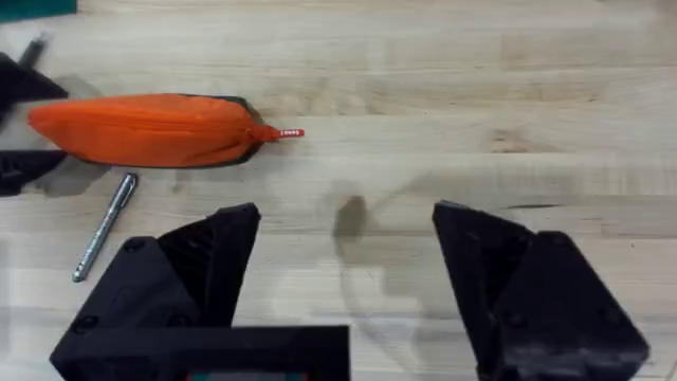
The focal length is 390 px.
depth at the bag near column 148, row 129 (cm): 36.9
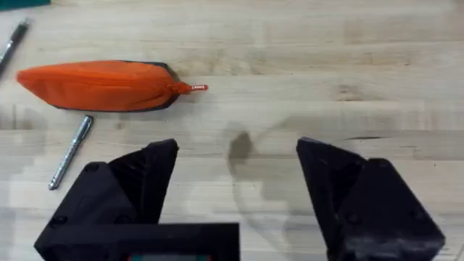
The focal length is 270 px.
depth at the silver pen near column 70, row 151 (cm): 45.3
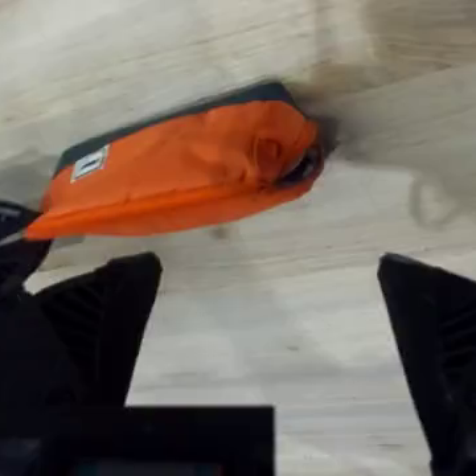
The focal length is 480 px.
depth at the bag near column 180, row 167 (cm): 30.5
